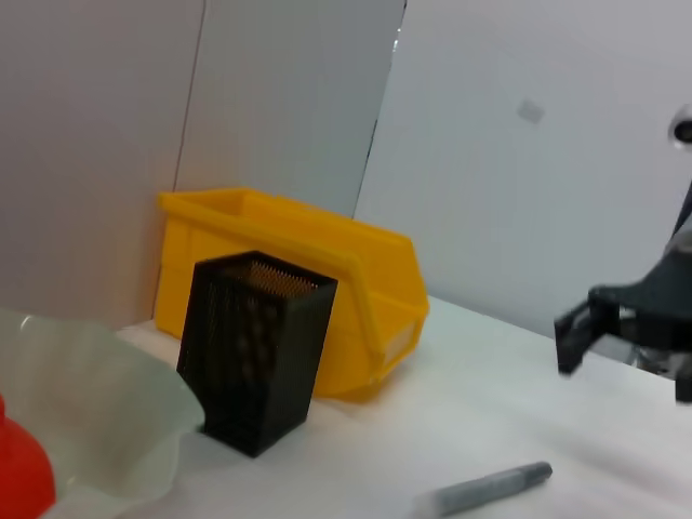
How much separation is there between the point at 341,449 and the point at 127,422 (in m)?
0.150

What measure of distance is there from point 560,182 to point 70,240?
61.4 cm

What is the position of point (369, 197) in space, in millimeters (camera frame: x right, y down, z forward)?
(44, -93, 939)

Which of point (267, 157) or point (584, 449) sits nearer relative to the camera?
point (584, 449)

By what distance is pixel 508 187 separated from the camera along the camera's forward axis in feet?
2.881

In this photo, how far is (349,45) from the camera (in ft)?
2.542

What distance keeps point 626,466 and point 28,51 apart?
532mm

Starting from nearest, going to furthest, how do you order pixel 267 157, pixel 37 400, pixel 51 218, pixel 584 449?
pixel 37 400 < pixel 51 218 < pixel 584 449 < pixel 267 157

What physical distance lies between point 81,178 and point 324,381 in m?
0.237

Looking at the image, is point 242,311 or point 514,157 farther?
point 514,157

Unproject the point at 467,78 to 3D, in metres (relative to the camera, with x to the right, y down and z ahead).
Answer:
(0.169, -0.242, 0.868)

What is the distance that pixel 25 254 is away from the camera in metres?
0.456

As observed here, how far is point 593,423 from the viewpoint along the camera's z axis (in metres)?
0.609

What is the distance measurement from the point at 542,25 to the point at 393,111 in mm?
214

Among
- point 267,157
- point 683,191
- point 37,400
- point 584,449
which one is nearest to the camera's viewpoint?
point 37,400

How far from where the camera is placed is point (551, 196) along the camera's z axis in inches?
33.97

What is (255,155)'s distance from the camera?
67.3 cm

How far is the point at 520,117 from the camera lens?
0.858 metres

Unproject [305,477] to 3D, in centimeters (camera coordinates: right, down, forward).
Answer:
(-2.1, 13.6, 41.6)

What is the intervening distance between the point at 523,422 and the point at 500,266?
35.5 centimetres

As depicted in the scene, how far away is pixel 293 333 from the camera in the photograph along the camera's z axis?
415mm

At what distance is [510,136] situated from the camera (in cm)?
86.6

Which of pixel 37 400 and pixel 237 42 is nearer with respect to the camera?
pixel 37 400
